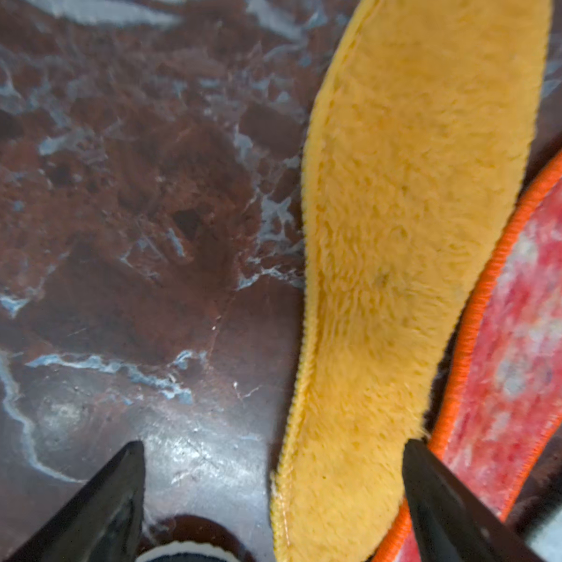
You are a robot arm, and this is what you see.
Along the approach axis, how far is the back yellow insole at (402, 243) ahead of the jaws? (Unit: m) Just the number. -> 0.041
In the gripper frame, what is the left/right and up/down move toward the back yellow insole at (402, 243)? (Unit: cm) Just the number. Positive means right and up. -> +4.4, +4.9
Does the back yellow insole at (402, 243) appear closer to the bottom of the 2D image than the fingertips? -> no
